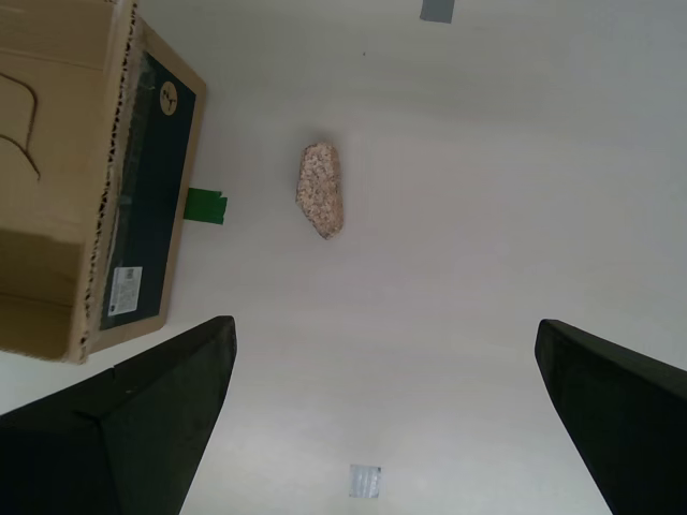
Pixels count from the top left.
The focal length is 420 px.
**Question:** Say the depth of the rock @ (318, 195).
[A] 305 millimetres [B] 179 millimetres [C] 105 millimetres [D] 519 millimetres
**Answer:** [A] 305 millimetres

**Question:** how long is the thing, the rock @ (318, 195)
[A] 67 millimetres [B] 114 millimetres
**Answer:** [A] 67 millimetres

